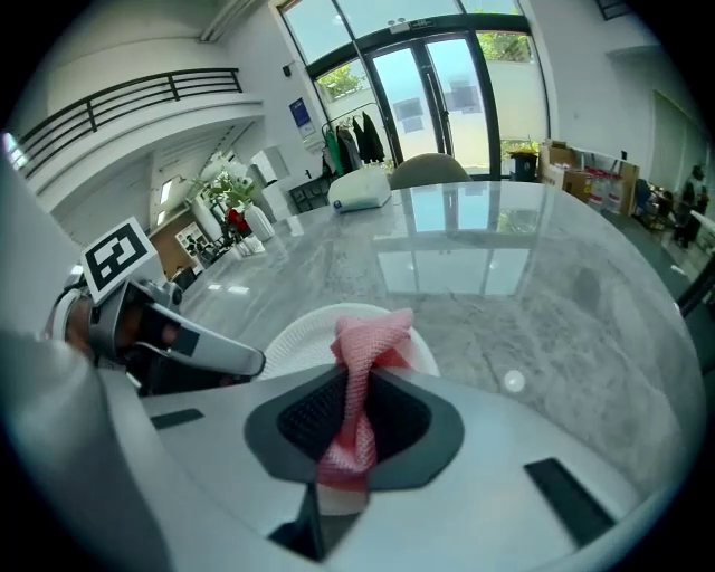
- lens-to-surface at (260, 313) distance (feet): 0.7
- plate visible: yes
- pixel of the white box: (361, 187)
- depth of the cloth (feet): 0.3
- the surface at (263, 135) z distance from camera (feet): 7.9
